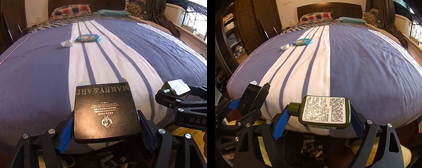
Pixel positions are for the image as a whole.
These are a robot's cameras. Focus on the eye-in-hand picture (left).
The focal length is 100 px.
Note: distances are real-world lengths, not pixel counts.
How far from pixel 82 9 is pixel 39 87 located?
1505mm

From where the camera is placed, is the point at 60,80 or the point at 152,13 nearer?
the point at 60,80

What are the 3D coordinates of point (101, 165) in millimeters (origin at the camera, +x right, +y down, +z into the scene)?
(-19, 454, 408)

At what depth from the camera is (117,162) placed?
421 mm

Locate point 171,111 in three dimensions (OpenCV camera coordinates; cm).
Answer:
(15.8, 6.4, 18.4)

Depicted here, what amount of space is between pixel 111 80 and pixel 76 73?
0.076 m

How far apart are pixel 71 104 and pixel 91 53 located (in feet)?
0.559

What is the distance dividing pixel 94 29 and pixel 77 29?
0.406 ft

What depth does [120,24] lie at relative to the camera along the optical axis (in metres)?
0.646

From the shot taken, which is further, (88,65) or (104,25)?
(104,25)

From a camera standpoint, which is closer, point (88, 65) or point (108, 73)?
point (108, 73)

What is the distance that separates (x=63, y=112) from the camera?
15.1cm

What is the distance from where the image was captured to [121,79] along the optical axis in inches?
7.51

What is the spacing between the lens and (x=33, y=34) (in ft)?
1.944

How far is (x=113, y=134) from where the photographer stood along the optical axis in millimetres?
83

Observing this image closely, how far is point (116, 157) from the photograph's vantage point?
444 mm

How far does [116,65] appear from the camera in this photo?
0.729 feet
